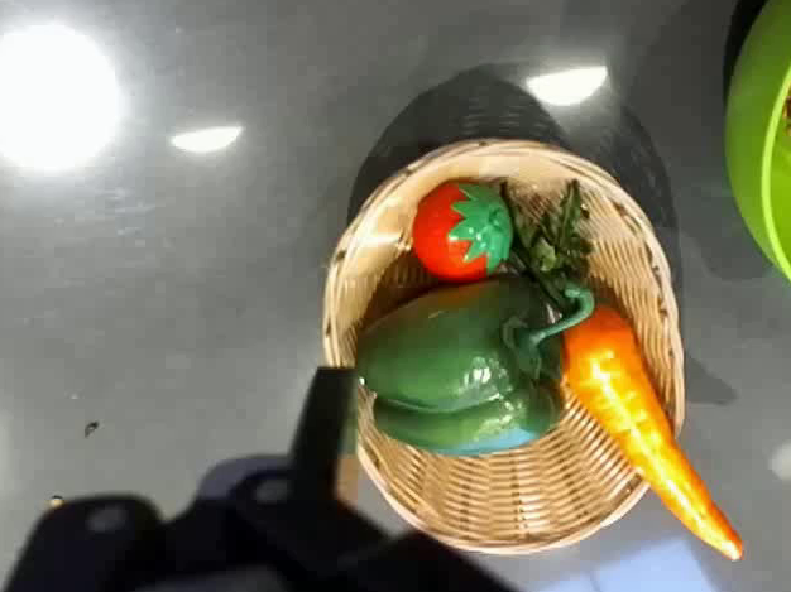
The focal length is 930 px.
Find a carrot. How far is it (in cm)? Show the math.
Pixel: (609, 379)
Edge pixels: (582, 322), (690, 530)
Size in the image = √((690 - 582)² + (530 - 322)²) = 234 px
Actual size ≈ 11.8 cm
Depth = focal length · actual size / size in the image = 930 · 11.8 / 234 = 46.9 cm
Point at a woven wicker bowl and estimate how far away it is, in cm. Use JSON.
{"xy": [514, 501], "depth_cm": 49.7}
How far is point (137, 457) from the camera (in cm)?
48.0
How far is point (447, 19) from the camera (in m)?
0.405
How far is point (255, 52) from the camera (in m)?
0.396
